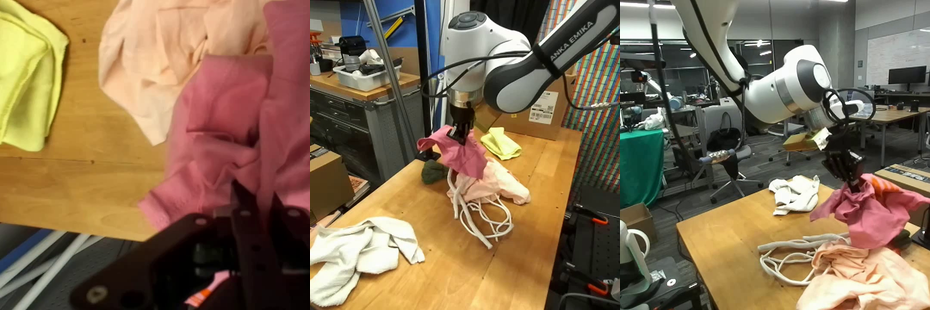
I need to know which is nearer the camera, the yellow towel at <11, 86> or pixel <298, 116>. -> pixel <298, 116>
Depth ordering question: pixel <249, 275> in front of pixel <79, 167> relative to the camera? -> yes
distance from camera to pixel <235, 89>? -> about 173 mm
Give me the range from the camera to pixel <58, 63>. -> about 395 mm
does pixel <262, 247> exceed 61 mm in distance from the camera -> yes
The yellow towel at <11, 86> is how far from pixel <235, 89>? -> about 306 mm
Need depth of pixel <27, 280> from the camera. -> about 1164 mm
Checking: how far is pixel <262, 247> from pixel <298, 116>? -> about 78 mm
